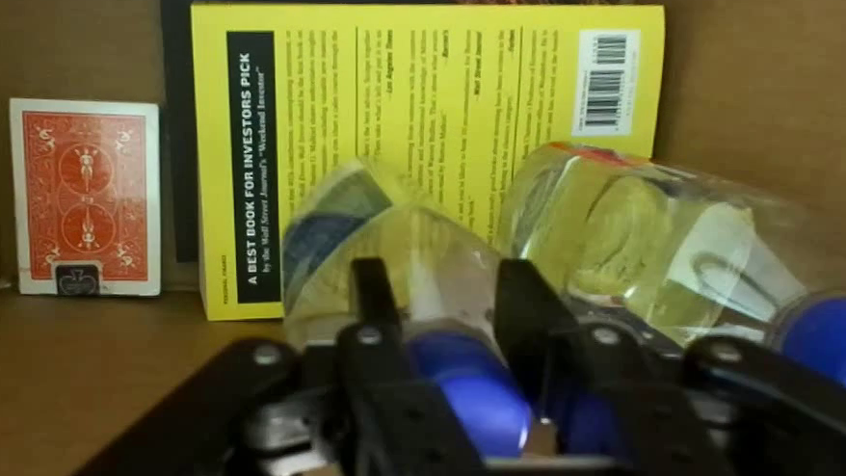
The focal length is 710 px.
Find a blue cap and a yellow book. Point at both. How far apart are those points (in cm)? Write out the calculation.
Blue cap: pixel (456, 361), depth ≈ 14.7 cm
Yellow book: pixel (430, 89), depth ≈ 30.9 cm
Gap across the image ≈ 9.4 cm
Depth gap = 30.9 - 14.7 = 16.2 cm
Total distance = sqrt(gap across the image^2 + depth gap^2) = sqrt(9.4^2 + 16.2^2) = 18.7 cm
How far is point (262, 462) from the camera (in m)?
0.12
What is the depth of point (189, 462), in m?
0.09
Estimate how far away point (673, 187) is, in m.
0.23
